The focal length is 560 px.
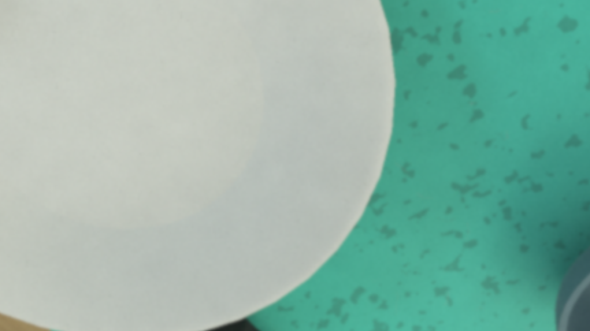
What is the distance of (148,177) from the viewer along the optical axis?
21.8 cm

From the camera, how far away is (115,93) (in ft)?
0.66

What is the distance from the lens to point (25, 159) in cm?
21.1

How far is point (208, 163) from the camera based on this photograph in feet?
0.71

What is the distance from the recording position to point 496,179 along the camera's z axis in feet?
0.77

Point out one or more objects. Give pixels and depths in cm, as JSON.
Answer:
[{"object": "plate", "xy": [101, 114], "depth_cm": 20.5}]

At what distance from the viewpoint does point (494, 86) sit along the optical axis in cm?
21.5

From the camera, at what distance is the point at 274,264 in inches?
8.77

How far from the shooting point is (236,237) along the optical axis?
0.23m
